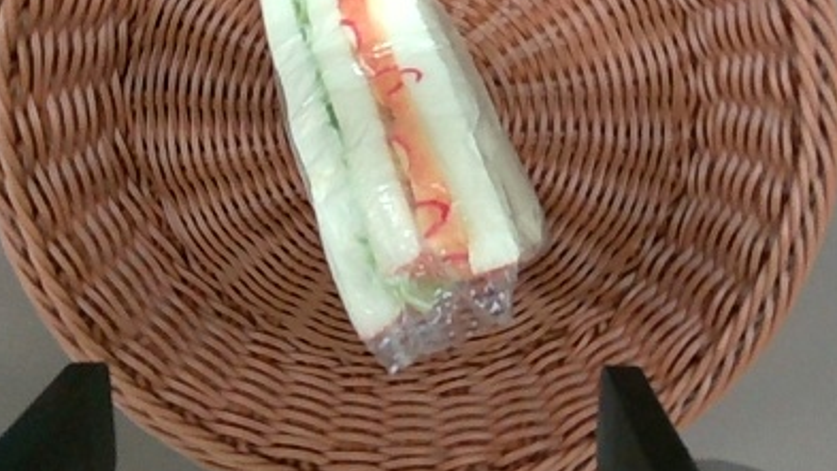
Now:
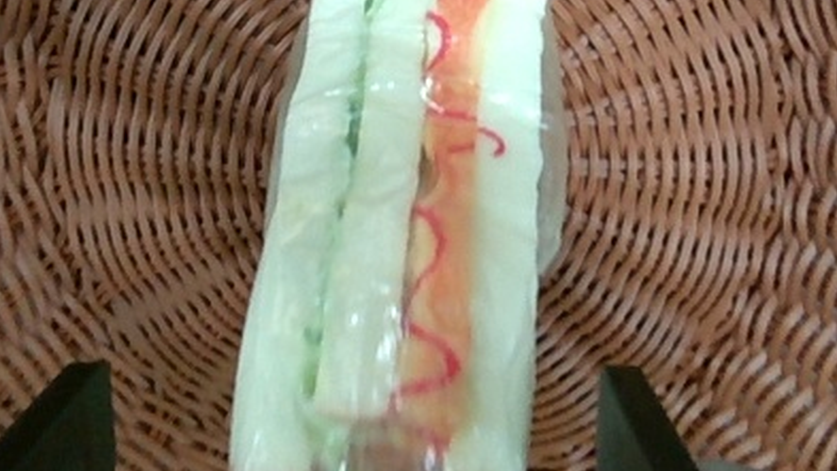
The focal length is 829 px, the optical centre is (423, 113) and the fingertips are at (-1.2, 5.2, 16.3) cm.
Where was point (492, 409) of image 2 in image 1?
[480, 223]
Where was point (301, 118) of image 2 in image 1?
[298, 126]
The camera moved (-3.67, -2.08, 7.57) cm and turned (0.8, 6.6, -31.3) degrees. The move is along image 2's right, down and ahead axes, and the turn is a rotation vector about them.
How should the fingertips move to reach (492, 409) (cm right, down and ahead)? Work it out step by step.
In image 1: (480, 223)
Lens distortion: small
With the camera's turn undone = (480, 223) rotated by (-0.8, -6.6, 31.3) degrees = (320, 223)
Disparity in y = 223 - 409 = -186 px
Pixels from centre = 223 - 113 = 110 px
Depth = (focal length · move down - pixels from centre · move ahead) / disparity = (829 · (-2.08) - 110 · 7.57) / (-186) = (-1724.32 - 832.7) / (-186) = -2557.02 / (-186) = 13.7 cm
Right of the camera = (x - centre x) · depth / focal length = (492 - 423) · 13.7 / 829 = 1.1 cm
Down from the camera = (y - centre y) · depth / focal length = (409 - 113) · 13.7 / 829 = 4.9 cm
From the fingertips = (right, down, depth) - fingertips = (1.1, 4.9, 13.7) - (-1.2, 5.2, 16.3) = (2.3, -0.3, -2.6) cm
Between the fingers? maybe
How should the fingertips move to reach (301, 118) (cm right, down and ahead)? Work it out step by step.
In image 1: (298, 126)
Lens distortion: small
With the camera's turn undone = (298, 126) rotated by (-0.8, -6.6, 31.3) degrees = (212, 43)
Disparity in x = 212 - 301 = -89 px
Pixels from centre = 212 - 423 = -211 px
Depth = (focal length · move right - pixels from centre · move ahead) / disparity = (829 · (-3.67) - (-211) · 7.57) / (-89) = (-3042.43 - (-1597.27)) / (-89) = -1445.16 / (-89) = 16.2 cm
Right of the camera = (x - centre x) · depth / focal length = (301 - 423) · 16.2 / 829 = -2.4 cm
Down from the camera = (y - centre y) · depth / focal length = (118 - 113) · 16.2 / 829 = 0.1 cm
From the fingertips = (right, down, depth) - fingertips = (-2.4, 0.1, 16.2) - (-1.2, 5.2, 16.3) = (-1.2, -5.1, -0.1) cm
Between the fingers? no
